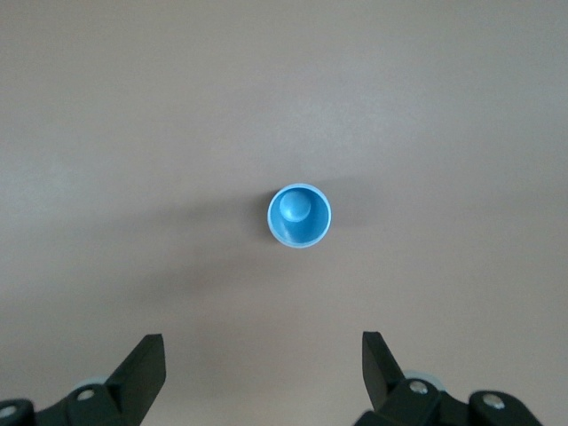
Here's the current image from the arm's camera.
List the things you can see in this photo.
A blue cup on a plain pale surface and two black gripper fingers are in view.
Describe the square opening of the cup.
The cup's opening is round, not square.
Pixel (286, 194) is how far from the camera? Answer in cm. Roughly is fine.
52
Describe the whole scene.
A single blue cup stands on a plain, pale grey-beige surface, with soft shadows around it. The black fingers of a gripper reach in from the bottom edge, one on the left and one on the right, and they aren't holding anything.
Estimate the camera's range to the upright cup seen at (300, 216). Answer in cm. Roughly is fine.
52
